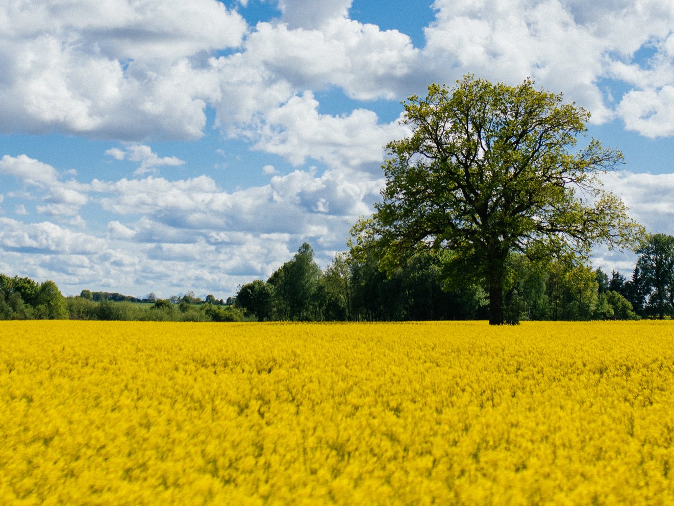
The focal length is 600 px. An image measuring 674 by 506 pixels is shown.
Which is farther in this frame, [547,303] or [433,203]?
[547,303]

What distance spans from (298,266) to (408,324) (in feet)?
170

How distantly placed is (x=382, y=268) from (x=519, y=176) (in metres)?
6.91

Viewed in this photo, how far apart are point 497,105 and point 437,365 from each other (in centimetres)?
1783

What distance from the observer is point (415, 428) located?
22.4 ft

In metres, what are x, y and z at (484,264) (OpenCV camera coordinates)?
(6.08, 0.46, 24.96)

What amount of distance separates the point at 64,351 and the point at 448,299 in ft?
195

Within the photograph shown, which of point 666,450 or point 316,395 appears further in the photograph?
point 316,395

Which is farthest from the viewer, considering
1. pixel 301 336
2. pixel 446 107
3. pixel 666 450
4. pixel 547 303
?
pixel 547 303

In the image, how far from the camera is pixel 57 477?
5.57m

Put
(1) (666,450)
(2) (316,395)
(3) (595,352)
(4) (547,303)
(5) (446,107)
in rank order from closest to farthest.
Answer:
(1) (666,450)
(2) (316,395)
(3) (595,352)
(5) (446,107)
(4) (547,303)

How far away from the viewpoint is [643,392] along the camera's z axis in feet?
30.9

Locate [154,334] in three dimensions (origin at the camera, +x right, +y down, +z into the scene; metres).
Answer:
(-5.03, 2.24, 16.24)

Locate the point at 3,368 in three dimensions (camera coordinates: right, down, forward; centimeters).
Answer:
(-595, 207, 1038)

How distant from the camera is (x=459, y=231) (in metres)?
25.5

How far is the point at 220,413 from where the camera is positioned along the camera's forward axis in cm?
768

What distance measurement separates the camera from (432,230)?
25.9m

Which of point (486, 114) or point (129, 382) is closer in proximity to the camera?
point (129, 382)

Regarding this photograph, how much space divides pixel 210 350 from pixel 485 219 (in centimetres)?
1655

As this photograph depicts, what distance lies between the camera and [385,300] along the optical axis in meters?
71.0

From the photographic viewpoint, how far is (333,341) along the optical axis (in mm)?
14556

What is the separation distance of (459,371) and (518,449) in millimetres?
3695

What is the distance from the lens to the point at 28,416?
7.36 metres
